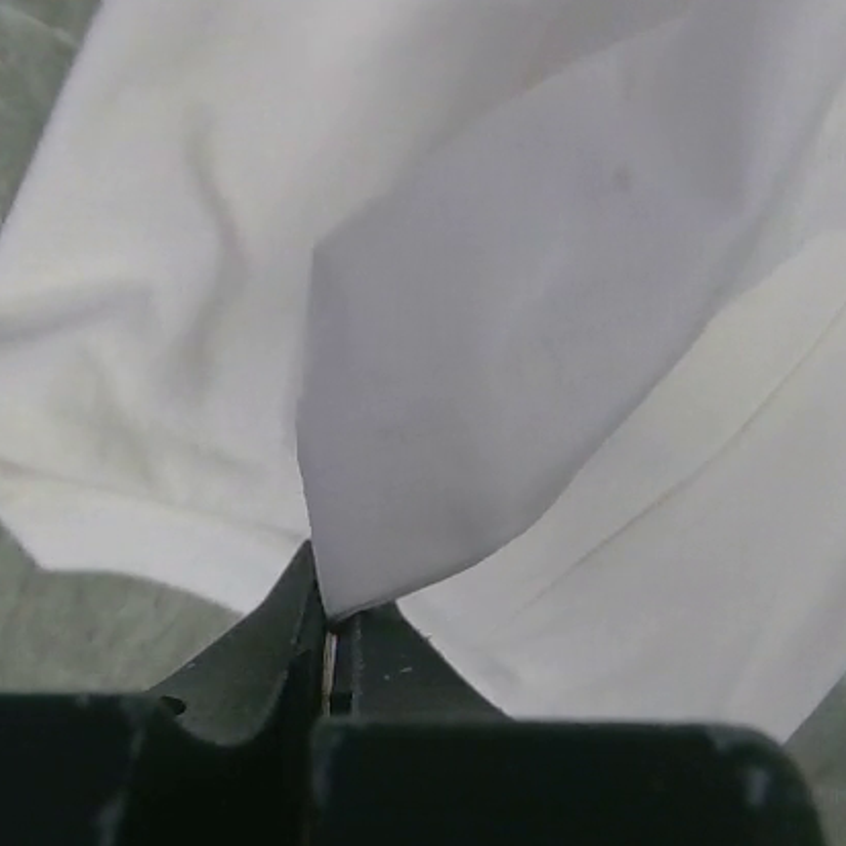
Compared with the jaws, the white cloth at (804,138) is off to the right.
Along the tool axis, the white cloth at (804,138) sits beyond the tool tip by 9 cm.
